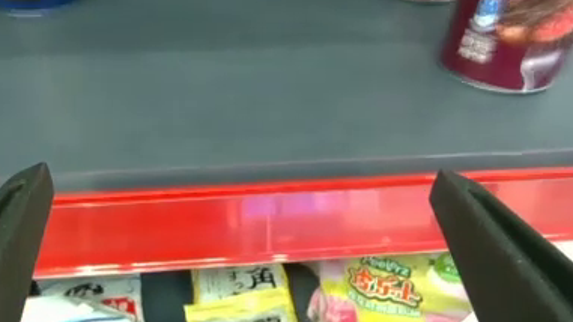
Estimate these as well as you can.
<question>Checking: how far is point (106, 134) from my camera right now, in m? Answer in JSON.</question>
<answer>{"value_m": 0.220}</answer>
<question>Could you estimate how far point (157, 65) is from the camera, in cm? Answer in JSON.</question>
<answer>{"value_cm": 27.5}</answer>
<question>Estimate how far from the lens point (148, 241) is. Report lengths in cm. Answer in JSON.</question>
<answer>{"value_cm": 20.0}</answer>
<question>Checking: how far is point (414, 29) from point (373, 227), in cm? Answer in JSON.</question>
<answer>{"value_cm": 16.8}</answer>
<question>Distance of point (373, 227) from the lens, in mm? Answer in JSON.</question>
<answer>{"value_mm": 225}</answer>
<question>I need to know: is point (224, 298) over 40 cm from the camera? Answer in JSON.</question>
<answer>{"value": true}</answer>
